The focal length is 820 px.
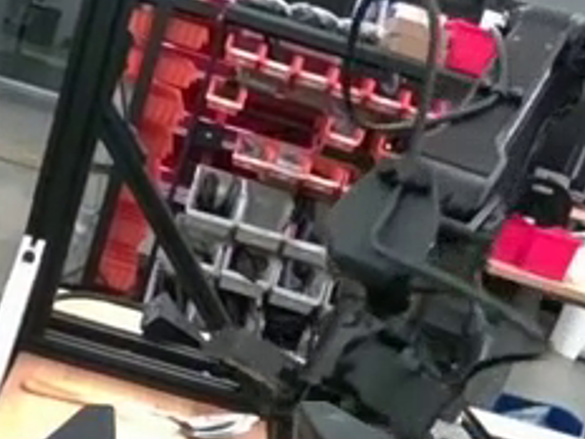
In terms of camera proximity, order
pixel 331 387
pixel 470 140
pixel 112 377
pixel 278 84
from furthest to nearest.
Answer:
pixel 278 84, pixel 112 377, pixel 470 140, pixel 331 387

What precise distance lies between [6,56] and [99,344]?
195.37 inches

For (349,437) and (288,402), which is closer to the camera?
(349,437)

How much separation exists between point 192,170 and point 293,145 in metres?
0.301

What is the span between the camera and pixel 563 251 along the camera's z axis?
247.4cm

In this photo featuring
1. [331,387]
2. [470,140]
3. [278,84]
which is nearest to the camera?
[331,387]

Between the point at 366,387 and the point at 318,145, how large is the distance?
1952 mm

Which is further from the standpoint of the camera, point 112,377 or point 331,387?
point 112,377

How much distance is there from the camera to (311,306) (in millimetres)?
2350

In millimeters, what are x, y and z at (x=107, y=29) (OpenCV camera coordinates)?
(-149, -152, 648)

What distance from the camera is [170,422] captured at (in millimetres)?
673

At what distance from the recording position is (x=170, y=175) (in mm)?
2602

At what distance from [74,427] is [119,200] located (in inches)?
109.44

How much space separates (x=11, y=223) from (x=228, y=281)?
5.822 feet

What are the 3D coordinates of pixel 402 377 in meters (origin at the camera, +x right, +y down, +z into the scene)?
(0.062, 0.094, 0.496)

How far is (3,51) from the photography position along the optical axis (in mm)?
5235

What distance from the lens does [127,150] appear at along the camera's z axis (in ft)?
2.216

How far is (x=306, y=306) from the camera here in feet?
7.729

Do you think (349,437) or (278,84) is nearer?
(349,437)

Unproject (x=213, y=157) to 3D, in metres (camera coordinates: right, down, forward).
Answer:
(-0.241, -0.179, 2.416)

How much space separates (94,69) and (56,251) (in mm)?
159

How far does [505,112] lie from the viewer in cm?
61.0

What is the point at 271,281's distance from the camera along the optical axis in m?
2.337
